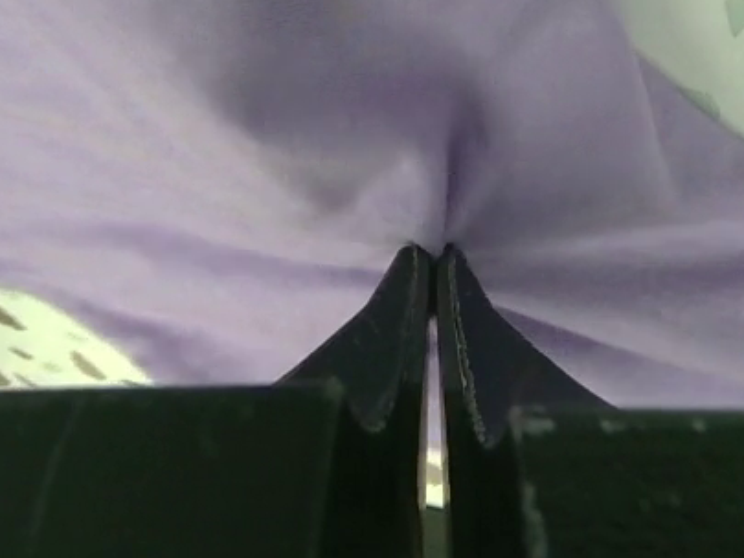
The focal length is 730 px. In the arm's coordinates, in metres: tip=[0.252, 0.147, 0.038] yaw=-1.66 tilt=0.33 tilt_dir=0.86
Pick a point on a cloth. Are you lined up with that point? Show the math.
Cloth: pixel (215, 22)
Going straight down, the gripper lands at: (451, 217)
Offset right in the picture ≈ -0.049 m
Offset up in the picture ≈ 0.041 m
Picture right, in the arm's axes = (cos(yaw), sin(yaw)) = (cos(-1.66), sin(-1.66)) = (-0.089, -0.996)
Picture up, in the arm's axes = (-sin(yaw), cos(yaw)) = (0.996, -0.089)
Move = offset right * picture right + offset up * picture up = -0.049 * (-0.089, -0.996) + 0.041 * (0.996, -0.089) = (0.045, 0.045) m
Target = tip + move = (0.252, 0.147) + (0.045, 0.045) = (0.297, 0.192) m
Distance to move = sqrt(0.045^2 + 0.045^2) = 0.064 m
Lined up (within 0.02 m)? 0.064 >= 0.02, so no
